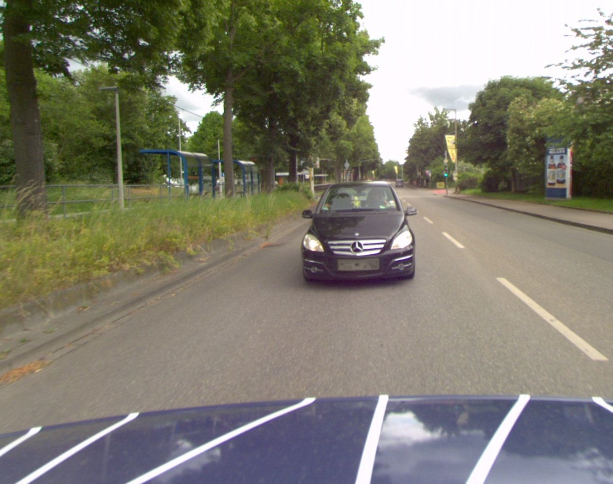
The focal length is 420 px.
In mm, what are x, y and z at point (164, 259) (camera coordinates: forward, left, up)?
(7978, 2349, -250)

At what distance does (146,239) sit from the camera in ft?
24.5

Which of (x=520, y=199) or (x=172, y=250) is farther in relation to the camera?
(x=520, y=199)

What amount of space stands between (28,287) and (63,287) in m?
0.42

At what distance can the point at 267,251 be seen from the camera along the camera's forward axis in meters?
11.3

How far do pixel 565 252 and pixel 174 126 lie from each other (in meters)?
44.4

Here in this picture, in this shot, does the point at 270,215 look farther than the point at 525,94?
No

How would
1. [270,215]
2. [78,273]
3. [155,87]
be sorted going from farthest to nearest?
[270,215] → [155,87] → [78,273]

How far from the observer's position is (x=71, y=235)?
7.95 meters

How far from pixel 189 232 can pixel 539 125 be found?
2218 centimetres

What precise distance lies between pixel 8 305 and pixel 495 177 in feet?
134

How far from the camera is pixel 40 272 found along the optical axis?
554 cm

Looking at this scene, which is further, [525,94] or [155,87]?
[525,94]

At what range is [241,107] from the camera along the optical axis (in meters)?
18.0

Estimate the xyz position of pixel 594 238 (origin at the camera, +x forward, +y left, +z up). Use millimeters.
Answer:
(11005, -8531, 36)

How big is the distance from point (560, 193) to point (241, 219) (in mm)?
18416

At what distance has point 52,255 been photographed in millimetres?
6329

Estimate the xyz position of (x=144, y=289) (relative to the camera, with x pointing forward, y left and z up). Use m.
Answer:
(7.10, 2.34, -0.68)

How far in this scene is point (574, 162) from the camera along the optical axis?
23.0m

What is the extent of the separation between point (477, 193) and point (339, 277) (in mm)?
36793

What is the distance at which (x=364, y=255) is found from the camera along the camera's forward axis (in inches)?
244

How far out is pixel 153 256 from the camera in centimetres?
773

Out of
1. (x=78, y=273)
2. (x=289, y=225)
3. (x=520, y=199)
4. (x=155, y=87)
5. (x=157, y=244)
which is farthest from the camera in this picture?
(x=520, y=199)
